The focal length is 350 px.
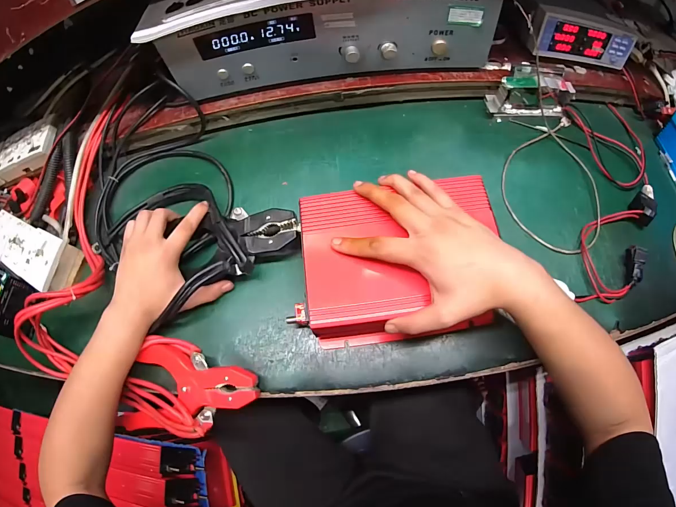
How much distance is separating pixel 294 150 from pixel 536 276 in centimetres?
34.8

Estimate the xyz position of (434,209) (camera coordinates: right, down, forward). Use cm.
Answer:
(9.3, -4.2, 32.5)

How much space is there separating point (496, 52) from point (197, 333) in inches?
23.35

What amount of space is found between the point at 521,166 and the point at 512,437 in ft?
2.16

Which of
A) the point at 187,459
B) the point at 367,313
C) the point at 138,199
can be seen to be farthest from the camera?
the point at 187,459

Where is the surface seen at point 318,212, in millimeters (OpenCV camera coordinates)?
(-20, -42, 360)

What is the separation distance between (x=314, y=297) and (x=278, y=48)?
0.30 metres

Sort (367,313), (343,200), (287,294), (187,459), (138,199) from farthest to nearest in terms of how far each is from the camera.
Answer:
(187,459) → (138,199) → (287,294) → (343,200) → (367,313)

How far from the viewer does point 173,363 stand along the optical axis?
35.2 cm

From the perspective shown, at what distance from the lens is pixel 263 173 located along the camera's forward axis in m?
0.46

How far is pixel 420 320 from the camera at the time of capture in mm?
298

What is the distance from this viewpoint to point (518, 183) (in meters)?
0.42

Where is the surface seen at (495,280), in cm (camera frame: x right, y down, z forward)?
(13.4, 2.3, 27.6)

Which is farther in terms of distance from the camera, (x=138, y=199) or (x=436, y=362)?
(x=138, y=199)

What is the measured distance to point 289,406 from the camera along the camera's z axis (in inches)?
21.12

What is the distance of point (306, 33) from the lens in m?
0.35

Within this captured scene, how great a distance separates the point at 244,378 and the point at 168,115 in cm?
37.7

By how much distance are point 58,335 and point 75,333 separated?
30 mm

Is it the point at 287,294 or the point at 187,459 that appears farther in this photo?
the point at 187,459

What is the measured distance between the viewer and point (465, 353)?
364 millimetres

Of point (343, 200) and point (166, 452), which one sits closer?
point (343, 200)

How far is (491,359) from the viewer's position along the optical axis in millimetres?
360

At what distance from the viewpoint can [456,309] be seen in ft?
0.93
